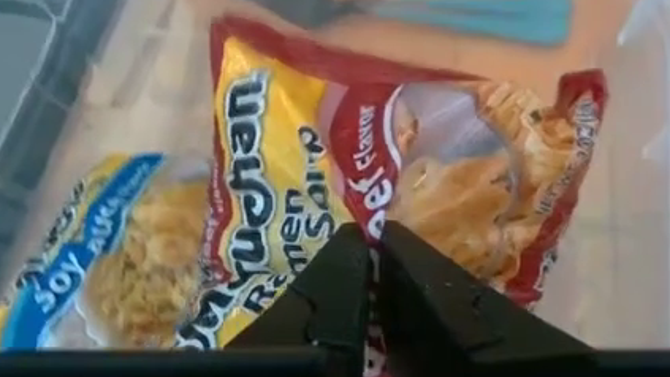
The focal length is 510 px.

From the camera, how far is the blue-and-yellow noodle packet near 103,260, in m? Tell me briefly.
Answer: 0.176 m.
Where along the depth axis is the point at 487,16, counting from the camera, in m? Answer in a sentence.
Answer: The camera is 0.294 m from the point at 487,16.
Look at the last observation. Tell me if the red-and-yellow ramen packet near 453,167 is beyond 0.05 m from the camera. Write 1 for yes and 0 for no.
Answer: 1
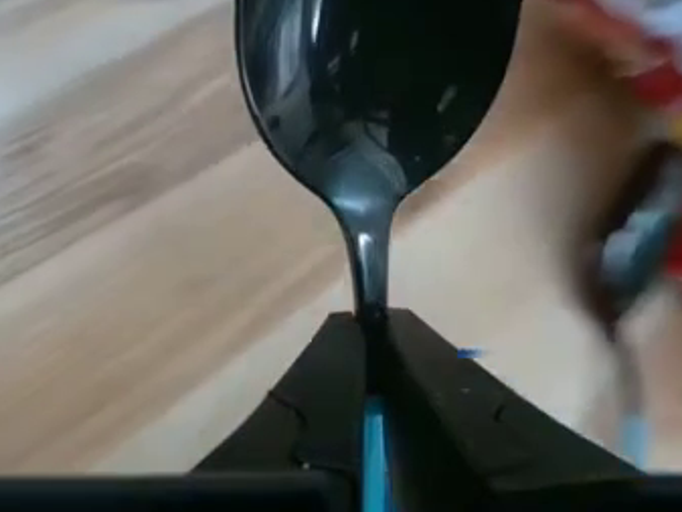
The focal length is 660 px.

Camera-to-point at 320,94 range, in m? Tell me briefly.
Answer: About 0.096 m.
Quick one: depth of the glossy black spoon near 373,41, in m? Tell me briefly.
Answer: Roughly 0.095 m.
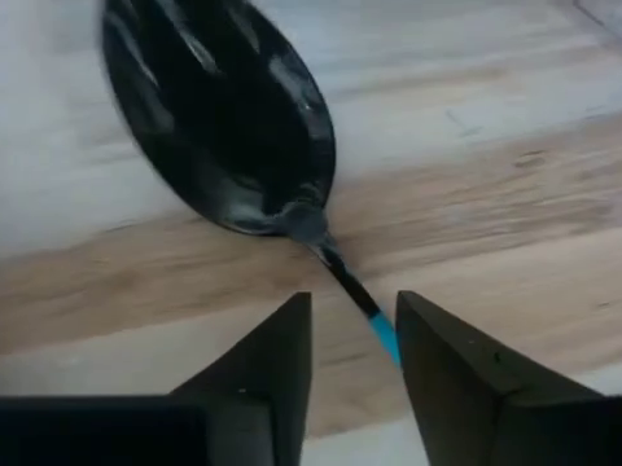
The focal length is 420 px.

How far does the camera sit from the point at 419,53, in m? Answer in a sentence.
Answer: The point at 419,53 sits about 0.112 m away.
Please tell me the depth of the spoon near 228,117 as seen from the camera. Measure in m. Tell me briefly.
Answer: 0.100 m from the camera.
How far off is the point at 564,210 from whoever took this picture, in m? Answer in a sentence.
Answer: That's 0.123 m.
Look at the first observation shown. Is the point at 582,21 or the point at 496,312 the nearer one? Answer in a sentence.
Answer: The point at 496,312 is nearer.
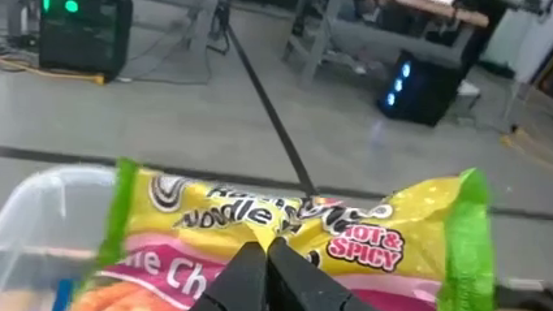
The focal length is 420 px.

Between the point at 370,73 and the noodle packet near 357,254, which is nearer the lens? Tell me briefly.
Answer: Going with the noodle packet near 357,254.
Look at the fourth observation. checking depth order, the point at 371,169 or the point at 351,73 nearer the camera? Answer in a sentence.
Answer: That would be the point at 371,169.
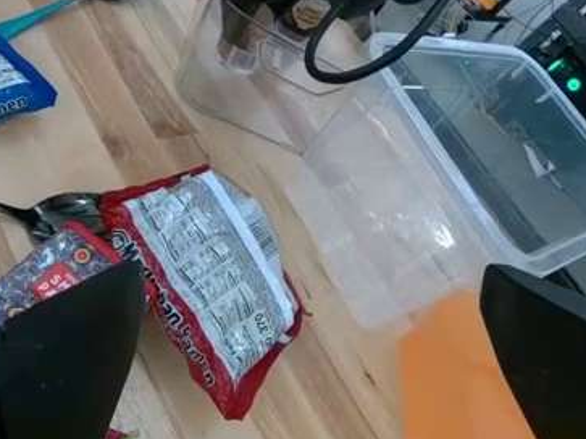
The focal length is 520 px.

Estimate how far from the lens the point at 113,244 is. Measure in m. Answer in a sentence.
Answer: I'd say 0.285 m.
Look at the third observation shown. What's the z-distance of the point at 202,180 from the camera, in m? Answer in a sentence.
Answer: I'd say 0.102 m.
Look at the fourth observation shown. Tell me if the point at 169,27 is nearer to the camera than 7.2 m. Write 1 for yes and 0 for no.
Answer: 1
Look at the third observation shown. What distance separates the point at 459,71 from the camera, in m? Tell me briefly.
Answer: Roughly 0.114 m from the viewpoint.
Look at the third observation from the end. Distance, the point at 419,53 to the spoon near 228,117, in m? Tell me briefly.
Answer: Around 0.054 m.
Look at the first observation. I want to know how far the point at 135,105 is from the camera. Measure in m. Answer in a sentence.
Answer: I'd estimate 0.323 m.
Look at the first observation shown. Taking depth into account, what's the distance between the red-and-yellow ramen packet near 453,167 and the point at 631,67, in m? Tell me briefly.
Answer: Approximately 0.213 m.
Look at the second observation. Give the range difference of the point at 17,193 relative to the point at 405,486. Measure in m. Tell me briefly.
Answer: 0.060 m behind.
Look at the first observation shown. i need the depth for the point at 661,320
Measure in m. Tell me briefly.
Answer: 0.222 m or so.
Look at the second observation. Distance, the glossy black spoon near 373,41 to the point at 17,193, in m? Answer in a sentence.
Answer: It's about 0.094 m.
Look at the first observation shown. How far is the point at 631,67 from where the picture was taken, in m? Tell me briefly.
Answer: 0.271 m.
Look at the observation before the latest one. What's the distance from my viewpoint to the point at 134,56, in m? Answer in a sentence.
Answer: It's roughly 2.989 m from the lens.
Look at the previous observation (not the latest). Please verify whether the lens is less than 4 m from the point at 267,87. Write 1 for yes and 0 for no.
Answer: 1
